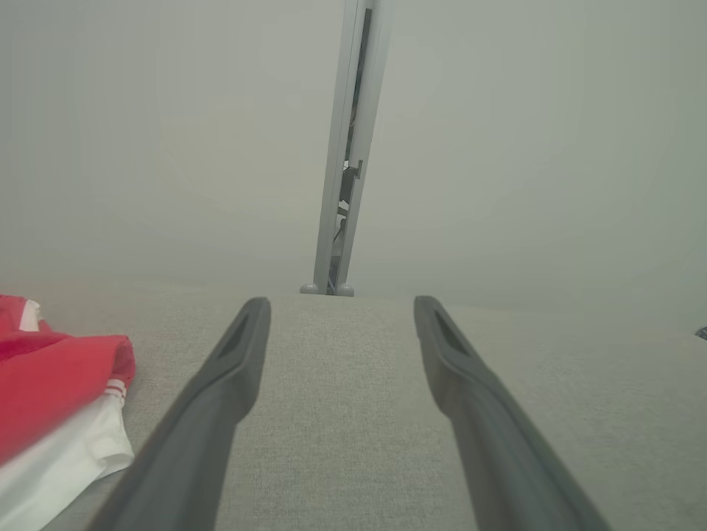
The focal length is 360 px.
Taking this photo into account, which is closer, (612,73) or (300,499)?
(300,499)

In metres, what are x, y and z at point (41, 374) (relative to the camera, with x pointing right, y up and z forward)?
(-0.190, -0.066, 0.209)

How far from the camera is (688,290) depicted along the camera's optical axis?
86.9cm

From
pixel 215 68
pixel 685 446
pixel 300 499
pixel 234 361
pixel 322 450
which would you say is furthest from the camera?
pixel 215 68

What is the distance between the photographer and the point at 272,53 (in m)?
0.583

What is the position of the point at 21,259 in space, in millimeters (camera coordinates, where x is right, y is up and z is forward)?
(-642, 13, 671)

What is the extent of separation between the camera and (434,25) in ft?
1.967

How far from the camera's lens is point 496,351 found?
1.301 feet

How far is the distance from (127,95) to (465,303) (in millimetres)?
763

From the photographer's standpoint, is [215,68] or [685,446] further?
[215,68]

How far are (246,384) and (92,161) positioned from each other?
715mm

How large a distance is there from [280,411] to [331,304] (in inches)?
7.77

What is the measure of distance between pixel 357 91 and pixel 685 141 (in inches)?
26.00

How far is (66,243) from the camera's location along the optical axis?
668 mm

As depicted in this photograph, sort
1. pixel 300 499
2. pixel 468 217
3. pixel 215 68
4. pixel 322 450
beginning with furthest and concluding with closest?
pixel 468 217 > pixel 215 68 > pixel 322 450 > pixel 300 499

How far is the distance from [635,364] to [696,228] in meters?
0.607

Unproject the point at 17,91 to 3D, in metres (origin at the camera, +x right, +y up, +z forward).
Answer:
(-0.538, 0.279, 0.556)

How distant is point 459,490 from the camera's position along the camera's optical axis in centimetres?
23.0

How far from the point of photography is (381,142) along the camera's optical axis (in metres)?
0.671

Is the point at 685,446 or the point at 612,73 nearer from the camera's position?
the point at 685,446

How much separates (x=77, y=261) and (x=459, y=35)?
2.654 ft

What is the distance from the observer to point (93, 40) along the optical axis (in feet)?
1.783

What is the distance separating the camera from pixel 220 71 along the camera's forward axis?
1.916 ft
